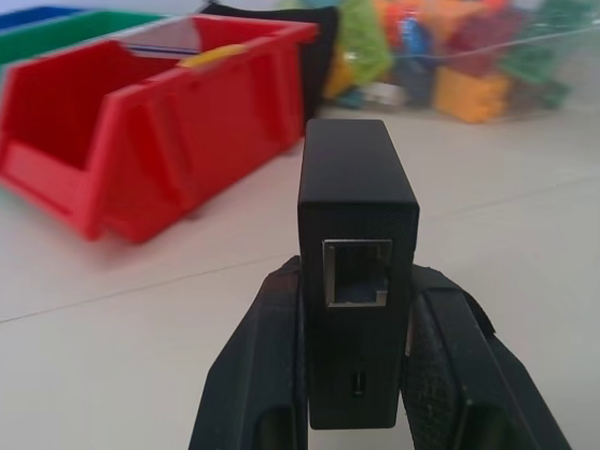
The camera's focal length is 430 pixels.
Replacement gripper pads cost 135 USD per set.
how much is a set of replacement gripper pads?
A set costs 135 USD.
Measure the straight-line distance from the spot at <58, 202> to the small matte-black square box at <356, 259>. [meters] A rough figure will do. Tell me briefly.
roughly 0.22m
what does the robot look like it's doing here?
It seems to be holding up a small black box with a port in it, above a pale tabletop.
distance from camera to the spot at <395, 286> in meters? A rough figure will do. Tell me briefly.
Its depth is about 0.07m.
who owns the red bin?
I can't tell from the photo who owns the red bin.
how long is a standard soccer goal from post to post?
A full-size soccer goal is 7.32 m wide between the posts.
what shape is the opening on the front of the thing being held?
roughly square
